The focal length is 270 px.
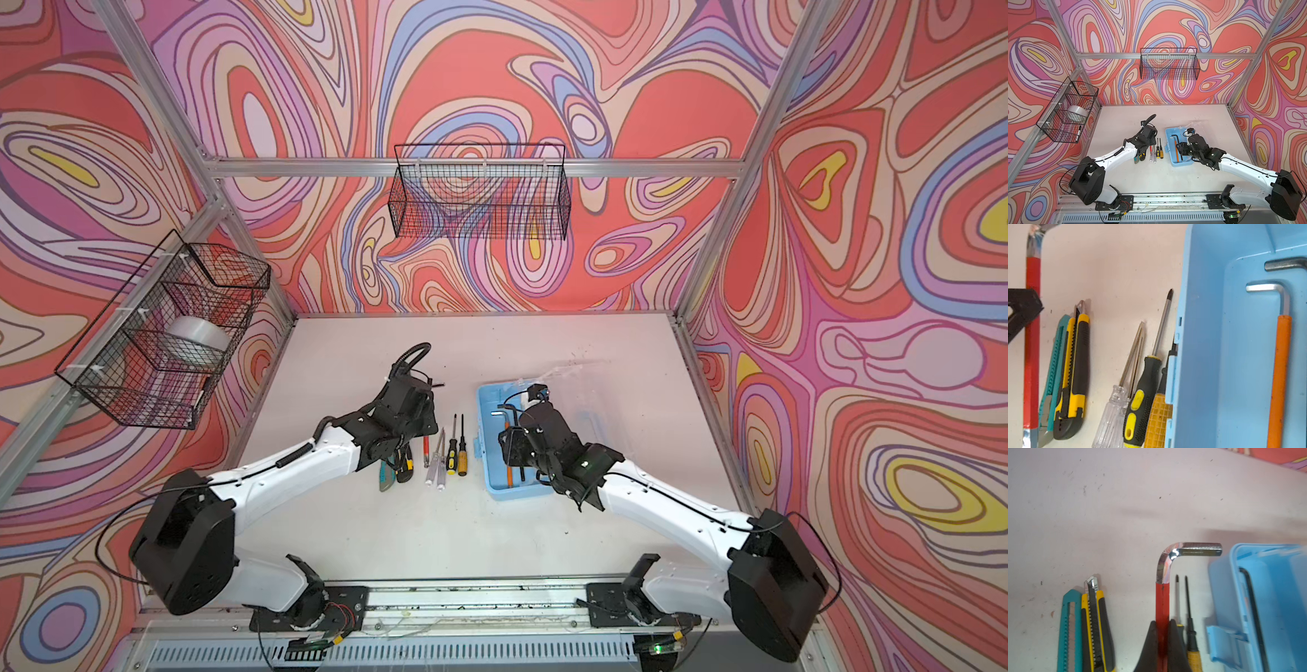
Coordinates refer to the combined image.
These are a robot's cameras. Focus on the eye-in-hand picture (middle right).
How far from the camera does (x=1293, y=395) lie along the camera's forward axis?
20.1cm

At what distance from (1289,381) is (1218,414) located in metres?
0.07

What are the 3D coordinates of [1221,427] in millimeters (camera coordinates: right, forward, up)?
(57, 229, -76)

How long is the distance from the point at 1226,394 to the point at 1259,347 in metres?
0.05

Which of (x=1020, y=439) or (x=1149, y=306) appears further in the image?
(x=1020, y=439)

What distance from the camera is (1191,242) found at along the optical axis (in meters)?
0.21

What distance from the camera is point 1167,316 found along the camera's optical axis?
298 millimetres

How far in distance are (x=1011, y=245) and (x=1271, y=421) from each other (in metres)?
0.56

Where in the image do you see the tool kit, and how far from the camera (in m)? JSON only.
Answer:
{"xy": [1206, 348], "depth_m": 0.223}

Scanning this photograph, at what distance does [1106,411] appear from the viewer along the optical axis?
0.967 ft

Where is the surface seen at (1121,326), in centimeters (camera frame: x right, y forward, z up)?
(-4.1, 33.5, 1.0)

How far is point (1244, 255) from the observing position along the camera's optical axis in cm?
25.4

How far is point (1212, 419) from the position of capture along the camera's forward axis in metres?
0.23

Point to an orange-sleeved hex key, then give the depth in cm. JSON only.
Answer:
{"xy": [1278, 391], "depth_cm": 20.0}

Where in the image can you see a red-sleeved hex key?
[1031, 348]

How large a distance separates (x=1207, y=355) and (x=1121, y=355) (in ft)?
0.42

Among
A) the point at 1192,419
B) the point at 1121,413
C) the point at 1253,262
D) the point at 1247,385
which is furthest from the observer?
the point at 1121,413

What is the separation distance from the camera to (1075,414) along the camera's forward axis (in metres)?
0.32

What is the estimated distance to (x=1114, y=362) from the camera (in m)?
0.33

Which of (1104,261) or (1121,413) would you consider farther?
(1104,261)
